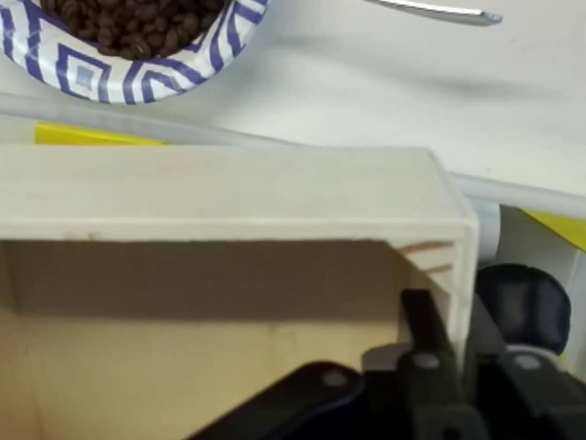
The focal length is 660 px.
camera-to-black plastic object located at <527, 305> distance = 29.5 cm
